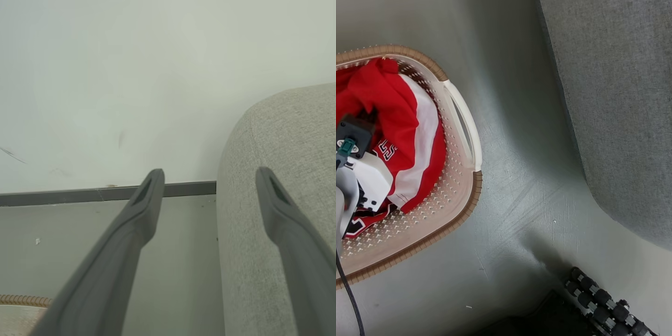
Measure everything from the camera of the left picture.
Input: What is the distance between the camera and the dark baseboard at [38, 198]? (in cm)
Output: The dark baseboard at [38, 198] has a depth from the camera of 65.9cm.
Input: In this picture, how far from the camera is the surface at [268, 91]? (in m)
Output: In camera coordinates, the surface at [268, 91] has a depth of 0.380m.
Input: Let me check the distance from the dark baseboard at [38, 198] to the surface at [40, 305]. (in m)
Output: Going straight from the dark baseboard at [38, 198] to the surface at [40, 305] covers 0.396m.
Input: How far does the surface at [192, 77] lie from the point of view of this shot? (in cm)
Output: The camera sees the surface at [192, 77] at a depth of 38.0cm.
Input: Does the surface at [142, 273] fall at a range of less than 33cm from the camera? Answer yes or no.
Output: No.
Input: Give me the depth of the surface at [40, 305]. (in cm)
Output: Relative to the camera, the surface at [40, 305] sits at a depth of 31.9cm.
